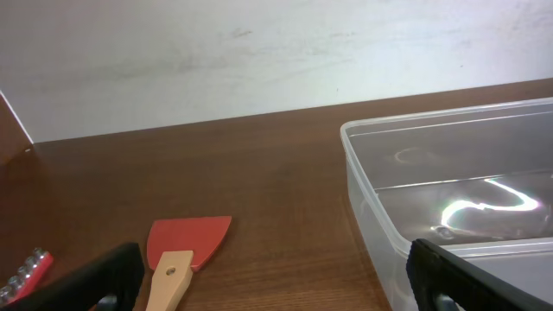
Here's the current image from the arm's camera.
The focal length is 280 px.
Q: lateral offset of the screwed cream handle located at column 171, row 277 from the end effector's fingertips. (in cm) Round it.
10 cm to the left
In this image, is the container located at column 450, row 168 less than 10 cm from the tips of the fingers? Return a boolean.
false
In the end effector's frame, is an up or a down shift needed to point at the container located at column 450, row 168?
down
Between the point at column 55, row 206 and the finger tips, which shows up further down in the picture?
the finger tips
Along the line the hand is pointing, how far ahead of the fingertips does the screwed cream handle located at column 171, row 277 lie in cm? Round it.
12 cm
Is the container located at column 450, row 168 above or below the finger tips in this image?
above
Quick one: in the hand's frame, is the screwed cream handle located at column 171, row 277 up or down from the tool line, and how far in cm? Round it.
15 cm down
